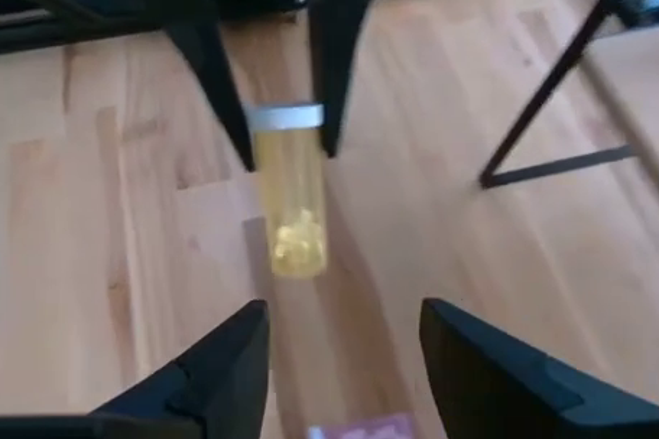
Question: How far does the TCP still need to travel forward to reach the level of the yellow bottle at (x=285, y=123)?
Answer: 6.4 centimeters

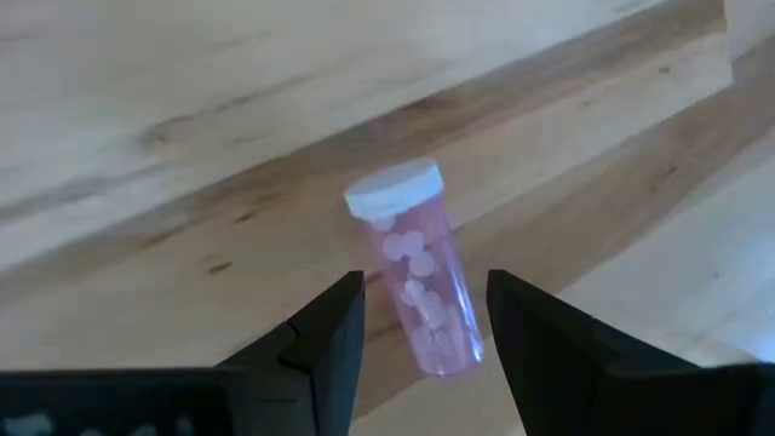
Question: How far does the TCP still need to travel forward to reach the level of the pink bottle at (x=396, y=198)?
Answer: 0.7 centimeters

